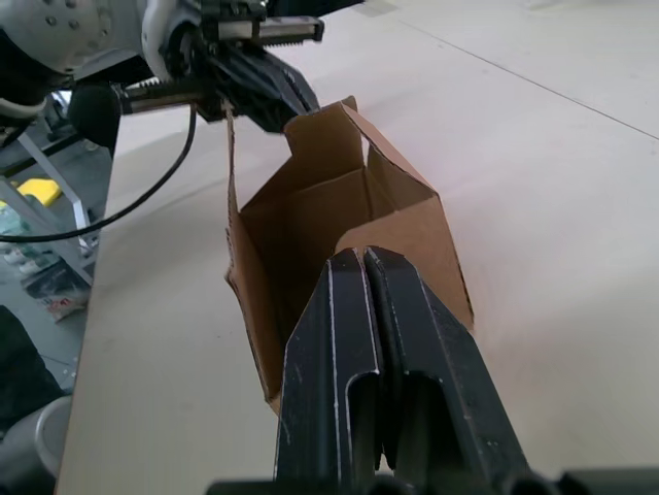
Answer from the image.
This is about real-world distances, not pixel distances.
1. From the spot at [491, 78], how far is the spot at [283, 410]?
Straight line: 0.375 meters.
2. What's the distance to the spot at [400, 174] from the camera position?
It's about 0.135 meters away.
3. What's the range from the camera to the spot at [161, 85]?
It's about 0.201 meters away.
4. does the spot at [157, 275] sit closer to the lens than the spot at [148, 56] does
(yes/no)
No
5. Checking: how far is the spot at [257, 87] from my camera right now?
Roughly 0.180 meters from the viewpoint.
